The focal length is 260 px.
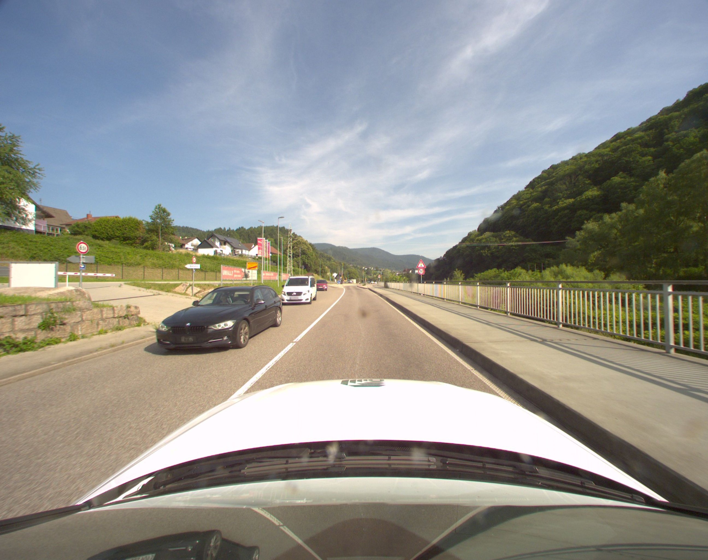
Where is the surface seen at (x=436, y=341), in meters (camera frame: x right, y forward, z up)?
(1.91, 6.50, -1.52)

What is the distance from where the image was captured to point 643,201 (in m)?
57.6

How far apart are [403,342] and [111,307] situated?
852 cm

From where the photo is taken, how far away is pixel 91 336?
696 centimetres

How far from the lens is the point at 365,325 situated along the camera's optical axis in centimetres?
884

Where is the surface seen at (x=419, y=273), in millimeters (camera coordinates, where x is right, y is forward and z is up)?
(5257, 23007, 414)

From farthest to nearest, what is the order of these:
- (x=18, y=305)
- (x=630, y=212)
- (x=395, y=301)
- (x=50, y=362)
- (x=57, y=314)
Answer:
1. (x=630, y=212)
2. (x=395, y=301)
3. (x=57, y=314)
4. (x=18, y=305)
5. (x=50, y=362)

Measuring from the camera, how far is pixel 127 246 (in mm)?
57823

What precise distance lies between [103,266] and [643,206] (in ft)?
345

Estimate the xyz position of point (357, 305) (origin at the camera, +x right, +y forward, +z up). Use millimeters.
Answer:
(-99, 15673, -1580)

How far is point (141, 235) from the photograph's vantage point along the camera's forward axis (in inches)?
2231

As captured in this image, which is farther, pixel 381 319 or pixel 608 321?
pixel 381 319

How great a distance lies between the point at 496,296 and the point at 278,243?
968 inches

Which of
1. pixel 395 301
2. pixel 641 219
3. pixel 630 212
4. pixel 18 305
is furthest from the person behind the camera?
pixel 630 212

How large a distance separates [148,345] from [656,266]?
83.8m

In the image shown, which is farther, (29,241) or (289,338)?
(29,241)

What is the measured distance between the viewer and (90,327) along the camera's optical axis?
7.08 meters

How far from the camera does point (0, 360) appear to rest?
5010 millimetres

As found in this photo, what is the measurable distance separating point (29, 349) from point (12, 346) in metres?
0.28

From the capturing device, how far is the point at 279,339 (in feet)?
22.6

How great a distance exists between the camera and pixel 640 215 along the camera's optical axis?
61129 millimetres

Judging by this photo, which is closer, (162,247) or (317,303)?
(317,303)

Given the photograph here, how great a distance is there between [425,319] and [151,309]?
37.8 ft
